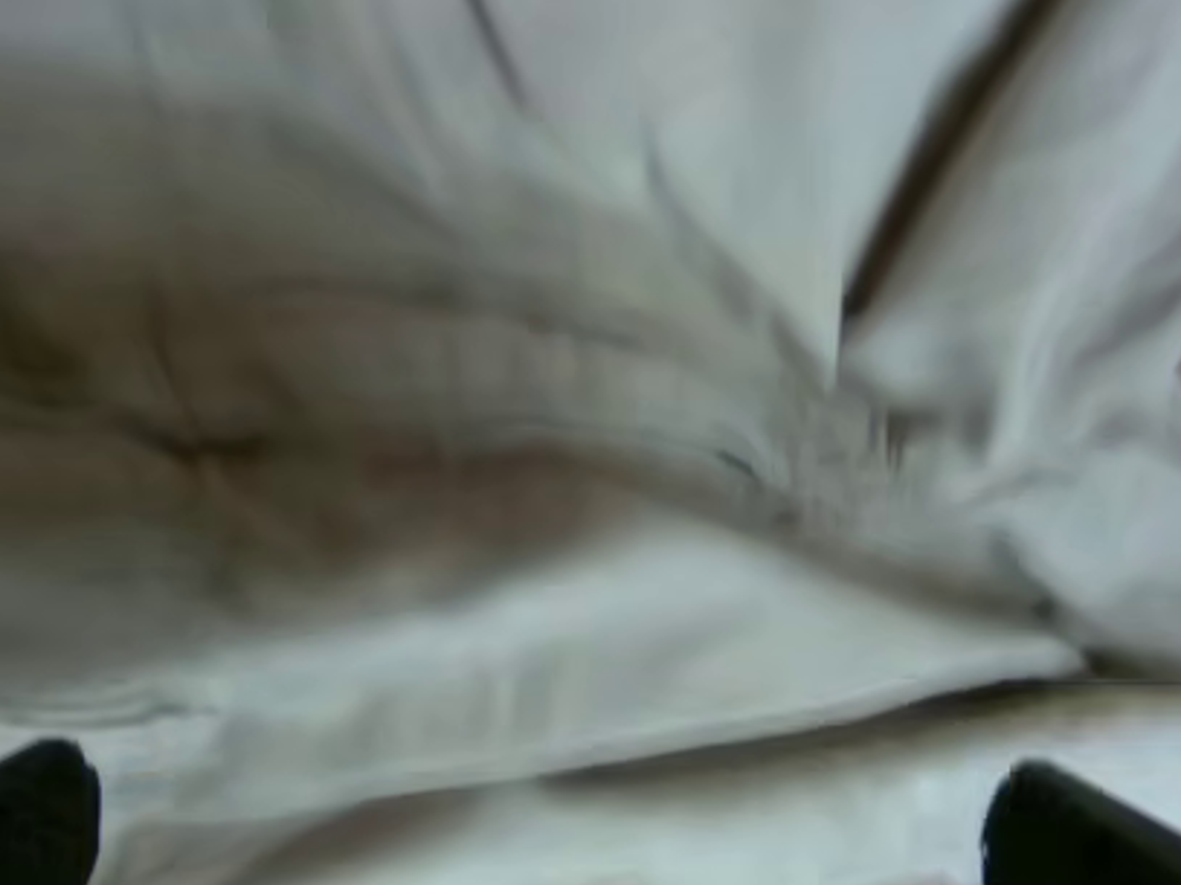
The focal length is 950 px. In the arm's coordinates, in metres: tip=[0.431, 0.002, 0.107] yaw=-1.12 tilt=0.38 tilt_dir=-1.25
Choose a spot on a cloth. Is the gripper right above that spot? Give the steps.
Cloth: pixel (335, 468)
Where the gripper would land: (330, 370)
Gap right in the image ≈ -0.002 m
Gap up in the image ≈ -0.022 m
Image right, in the arm's axes = (cos(yaw), sin(yaw)) = (cos(-1.12), sin(-1.12)) = (0.436, -0.900)
Image up, in the arm's axes = (-sin(yaw), cos(yaw)) = (0.900, 0.436)
Move = gap right × image right + gap up × image up = -0.002 × (0.436, -0.900) + (-0.022) × (0.900, 0.436) = (-0.021, -0.008) m
Target = tip + move = (0.431, 0.002) + (-0.021, -0.008) = (0.410, -0.006) m
Distance to move = √((-0.021)² + (-0.008)²) = 0.022 m
Lined up (within 0.02 m)? 0.022 ≥ 0.02, so no
